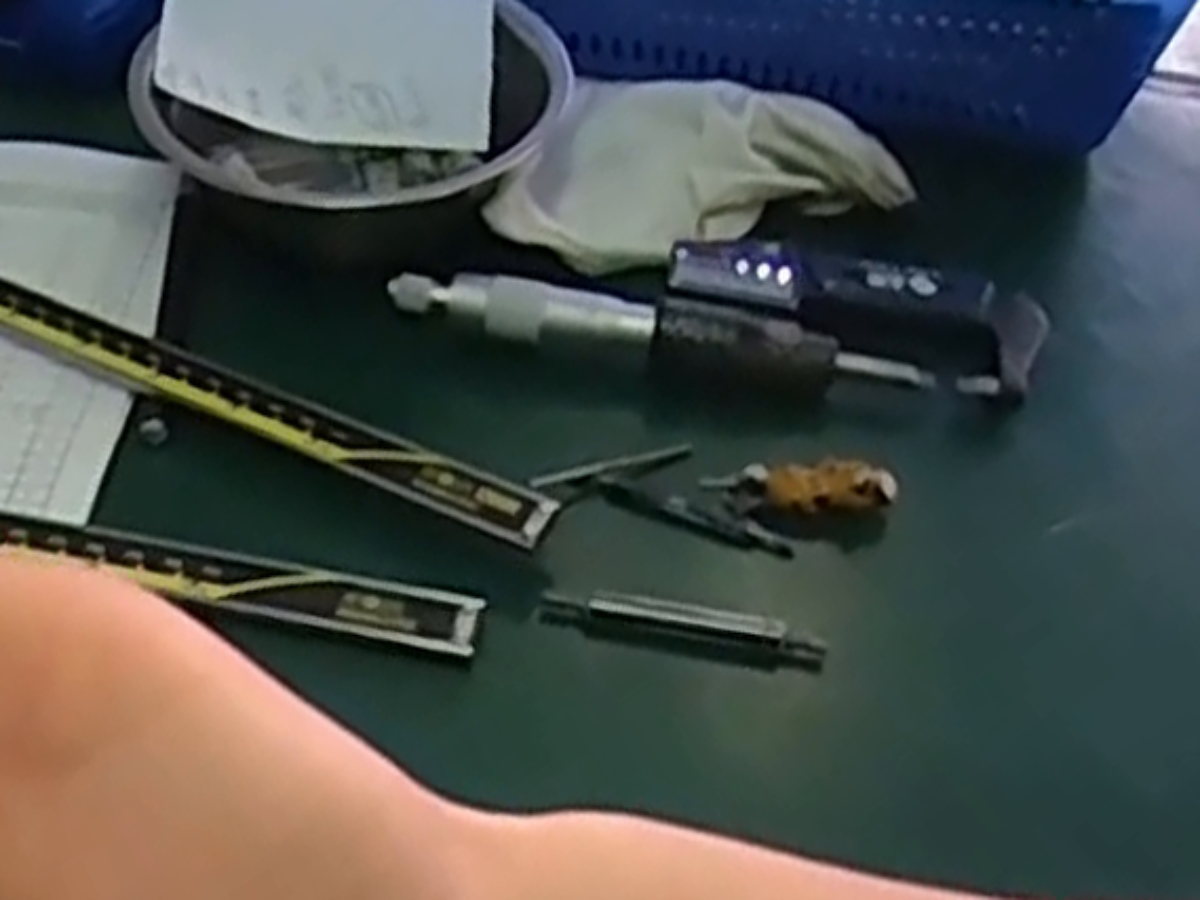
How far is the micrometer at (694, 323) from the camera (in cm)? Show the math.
Edge pixels: (400, 276), (1035, 366)
Physical span: about 18.7 cm
Apparent span = sqrt((1035 - 400)^2 + (366 - 276)^2) = 641 px
Focal length: about 1640 px
Distance from the camera = focal length * physical span / apparent span = 1640 * 18.7 / 641 = 47.8 cm
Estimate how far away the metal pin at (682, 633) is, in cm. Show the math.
Edge pixels: (539, 602), (825, 651)
Physical span: about 7.1 cm
Apparent span = sqrt((825 - 539)^2 + (651 - 602)^2) = 290 px
Distance from the camera = focal length * physical span / apparent span = 1640 * 7.1 / 290 = 40.2 cm
